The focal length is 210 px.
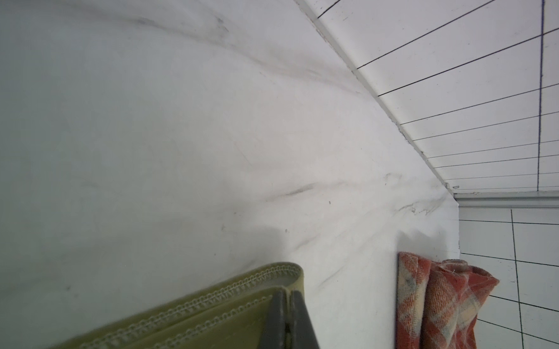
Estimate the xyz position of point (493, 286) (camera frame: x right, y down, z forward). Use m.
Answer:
(0.317, 0.157, 0.308)

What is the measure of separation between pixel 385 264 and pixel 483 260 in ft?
1.561

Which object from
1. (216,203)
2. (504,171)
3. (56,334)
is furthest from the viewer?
(504,171)

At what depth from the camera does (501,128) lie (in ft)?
0.974

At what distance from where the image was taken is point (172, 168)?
96mm

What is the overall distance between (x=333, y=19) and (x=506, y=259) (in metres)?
0.633

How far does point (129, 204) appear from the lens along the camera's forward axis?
0.276 feet

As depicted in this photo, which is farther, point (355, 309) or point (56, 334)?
point (355, 309)

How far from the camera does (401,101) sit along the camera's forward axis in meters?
0.287

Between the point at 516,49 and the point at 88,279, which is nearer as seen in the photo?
the point at 88,279

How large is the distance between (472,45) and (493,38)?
1.4 cm

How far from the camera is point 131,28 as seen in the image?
0.294ft

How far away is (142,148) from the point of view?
8.9 cm

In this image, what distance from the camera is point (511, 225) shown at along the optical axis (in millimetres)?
489

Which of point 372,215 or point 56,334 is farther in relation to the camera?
point 372,215

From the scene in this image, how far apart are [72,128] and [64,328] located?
0.063m

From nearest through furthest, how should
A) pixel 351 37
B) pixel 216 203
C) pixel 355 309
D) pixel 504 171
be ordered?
1. pixel 216 203
2. pixel 355 309
3. pixel 351 37
4. pixel 504 171

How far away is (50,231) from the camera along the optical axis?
0.229ft

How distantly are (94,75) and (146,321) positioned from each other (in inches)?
3.59

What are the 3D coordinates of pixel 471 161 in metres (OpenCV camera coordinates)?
(0.353, -0.022, 0.388)

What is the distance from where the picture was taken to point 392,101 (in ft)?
0.952

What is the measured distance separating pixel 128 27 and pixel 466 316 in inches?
18.79

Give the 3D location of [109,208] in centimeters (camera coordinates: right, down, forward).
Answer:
(-6.3, 1.2, 8.0)
